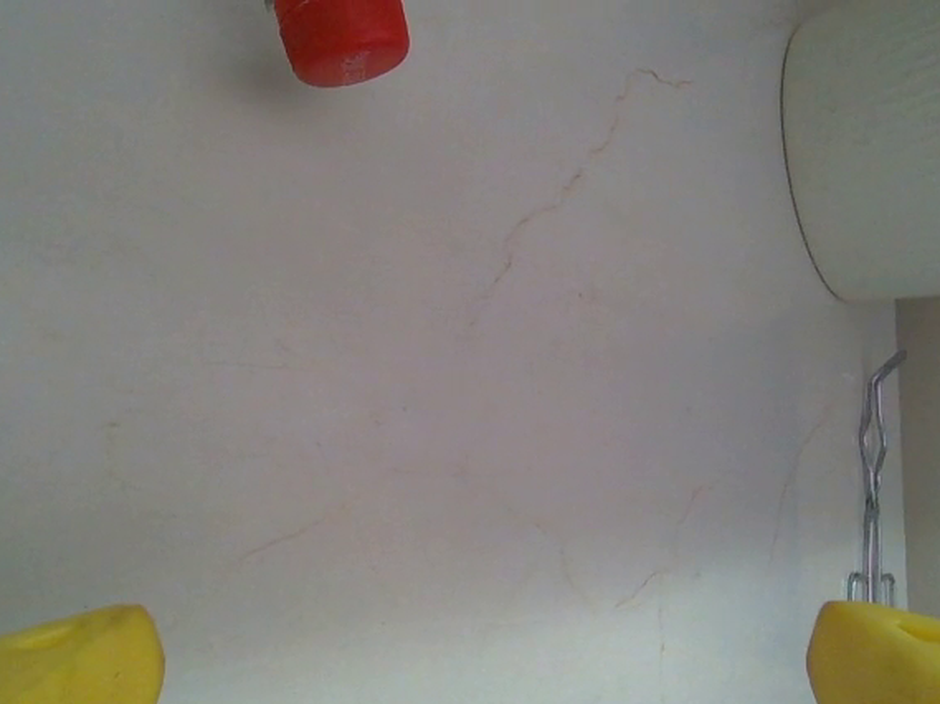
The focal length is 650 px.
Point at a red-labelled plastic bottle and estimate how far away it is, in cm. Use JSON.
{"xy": [341, 42], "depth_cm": 14.7}
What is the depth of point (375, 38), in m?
0.150
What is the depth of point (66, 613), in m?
0.134
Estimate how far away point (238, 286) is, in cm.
16.5
